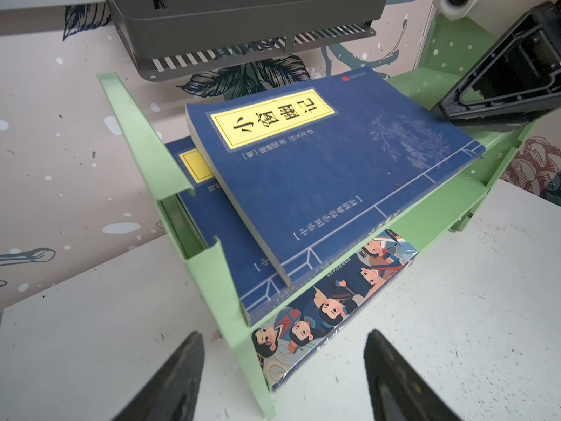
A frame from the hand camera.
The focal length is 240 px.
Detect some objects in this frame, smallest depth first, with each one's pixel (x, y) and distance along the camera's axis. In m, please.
- dark gray plastic basket: [164, 41]; 0.254 m
- green metal shelf: [452, 206]; 0.403 m

